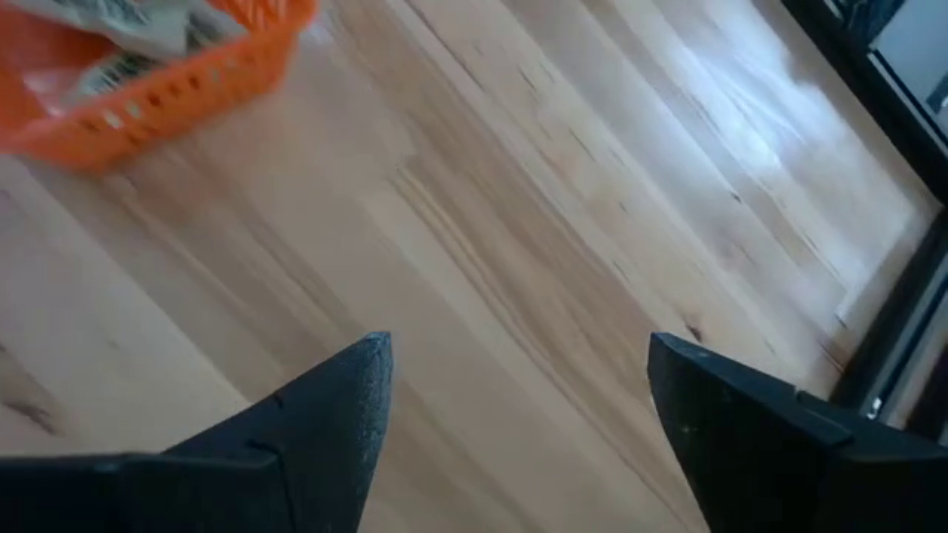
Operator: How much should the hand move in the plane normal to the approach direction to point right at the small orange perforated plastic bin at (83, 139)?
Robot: Left 143 mm; up 40 mm
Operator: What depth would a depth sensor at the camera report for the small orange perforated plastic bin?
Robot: Around 159 mm
